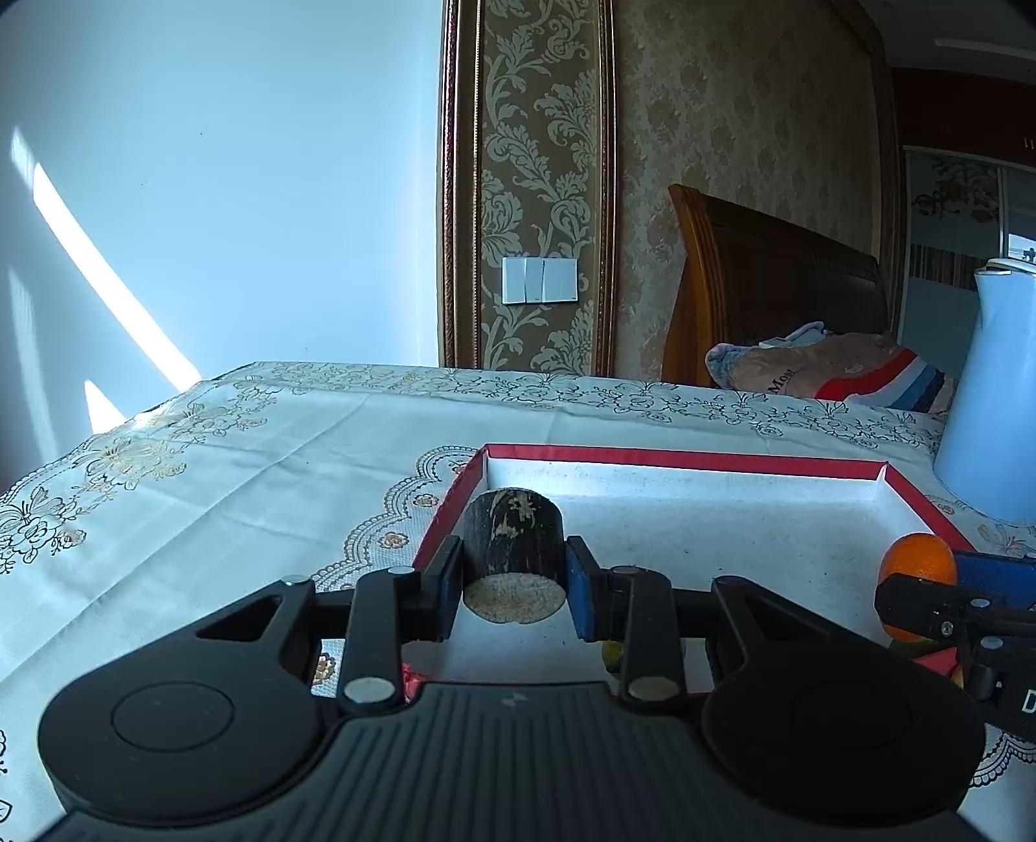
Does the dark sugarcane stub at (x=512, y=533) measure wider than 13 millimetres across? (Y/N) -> Y
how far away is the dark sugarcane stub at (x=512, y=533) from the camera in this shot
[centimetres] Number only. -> 13.5
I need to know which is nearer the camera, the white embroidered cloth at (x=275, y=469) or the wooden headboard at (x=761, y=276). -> white embroidered cloth
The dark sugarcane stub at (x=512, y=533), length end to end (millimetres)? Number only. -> 40
